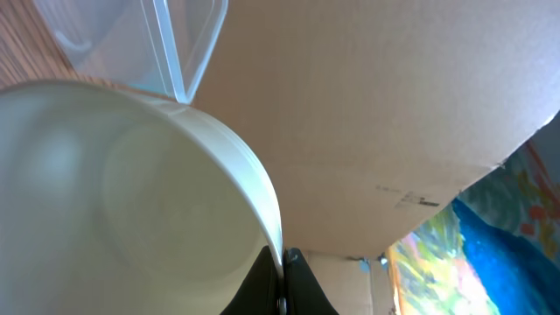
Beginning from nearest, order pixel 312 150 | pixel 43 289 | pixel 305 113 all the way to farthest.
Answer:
pixel 43 289, pixel 305 113, pixel 312 150

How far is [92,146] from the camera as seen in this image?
0.369 ft

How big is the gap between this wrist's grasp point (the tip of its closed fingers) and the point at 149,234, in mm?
66

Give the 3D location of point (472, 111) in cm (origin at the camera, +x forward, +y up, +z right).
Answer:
(59.8, 9.9, 40.6)

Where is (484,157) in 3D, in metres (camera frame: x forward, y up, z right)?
(0.706, 0.001, 0.510)

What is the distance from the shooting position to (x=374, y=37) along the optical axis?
1.625 feet

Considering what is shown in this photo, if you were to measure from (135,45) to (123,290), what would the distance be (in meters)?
0.166

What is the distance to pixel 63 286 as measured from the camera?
110mm

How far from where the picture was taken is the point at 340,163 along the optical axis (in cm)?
78.5

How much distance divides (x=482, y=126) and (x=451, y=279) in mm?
1053

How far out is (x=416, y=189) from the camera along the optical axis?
847 millimetres

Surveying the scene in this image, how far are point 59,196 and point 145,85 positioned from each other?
149mm

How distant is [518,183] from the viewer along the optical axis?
1.654 meters

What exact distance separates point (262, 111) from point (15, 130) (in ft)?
1.895

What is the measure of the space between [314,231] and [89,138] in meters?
1.118

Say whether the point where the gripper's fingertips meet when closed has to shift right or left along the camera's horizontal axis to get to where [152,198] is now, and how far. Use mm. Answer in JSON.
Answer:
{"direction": "left", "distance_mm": 56}

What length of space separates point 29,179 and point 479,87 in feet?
2.206

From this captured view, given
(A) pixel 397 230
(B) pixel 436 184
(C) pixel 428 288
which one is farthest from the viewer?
(C) pixel 428 288

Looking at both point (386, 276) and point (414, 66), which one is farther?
point (386, 276)

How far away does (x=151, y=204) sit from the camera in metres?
0.126

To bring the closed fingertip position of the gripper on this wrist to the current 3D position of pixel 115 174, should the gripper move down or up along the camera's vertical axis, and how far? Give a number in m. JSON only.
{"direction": "up", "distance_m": 0.027}

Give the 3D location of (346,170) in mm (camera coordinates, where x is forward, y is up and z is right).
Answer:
(808, -33, 185)

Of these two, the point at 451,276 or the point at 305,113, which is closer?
the point at 305,113

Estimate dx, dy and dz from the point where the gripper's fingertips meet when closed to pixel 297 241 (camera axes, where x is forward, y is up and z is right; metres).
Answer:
(1.185, -0.342, 0.078)

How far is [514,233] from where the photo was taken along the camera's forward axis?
4.977 ft

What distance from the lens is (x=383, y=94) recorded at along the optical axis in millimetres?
590
